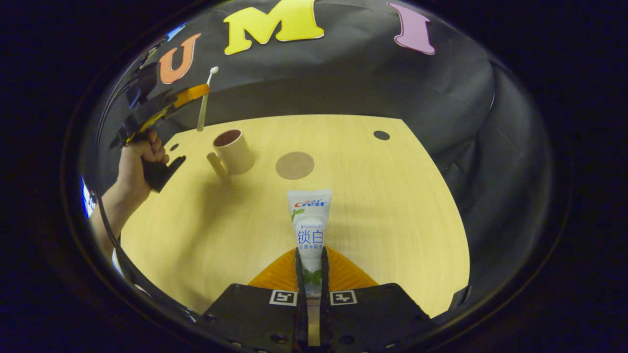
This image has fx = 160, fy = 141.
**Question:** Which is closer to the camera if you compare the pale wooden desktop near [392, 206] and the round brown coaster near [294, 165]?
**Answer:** The pale wooden desktop.

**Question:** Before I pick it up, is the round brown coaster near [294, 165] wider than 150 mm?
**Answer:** No.

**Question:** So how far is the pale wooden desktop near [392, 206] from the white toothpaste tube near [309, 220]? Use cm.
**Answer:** Approximately 21.9 cm.

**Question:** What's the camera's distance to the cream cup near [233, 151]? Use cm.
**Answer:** Approximately 31.3 cm.

